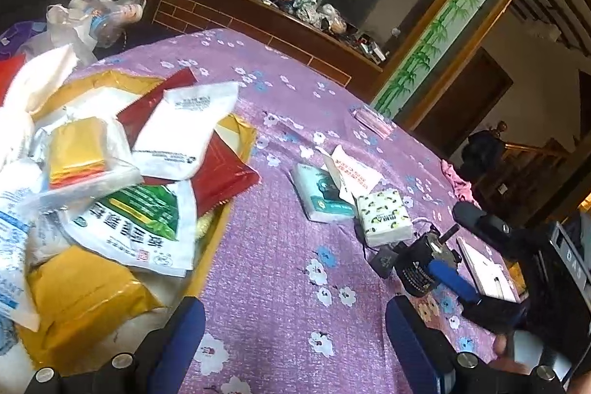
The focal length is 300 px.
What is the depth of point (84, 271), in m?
0.118
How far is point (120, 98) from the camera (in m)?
0.259
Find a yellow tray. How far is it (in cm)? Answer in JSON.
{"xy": [239, 130], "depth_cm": 28.9}
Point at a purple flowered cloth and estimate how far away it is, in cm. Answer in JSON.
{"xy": [289, 291], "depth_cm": 23.5}
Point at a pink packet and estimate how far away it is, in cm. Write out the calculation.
Pixel: (375, 120)
Opposite edges: (355, 109), (392, 133)
Apparent size = sqrt((392 - 355)^2 + (133 - 109)^2) = 44 px
True size: about 10.4 cm
Distance from the camera = focal length * true size / apparent size = 300 * 10.4 / 44 = 70.9 cm
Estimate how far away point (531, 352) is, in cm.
15.3
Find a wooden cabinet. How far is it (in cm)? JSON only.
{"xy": [261, 21], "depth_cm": 104.8}
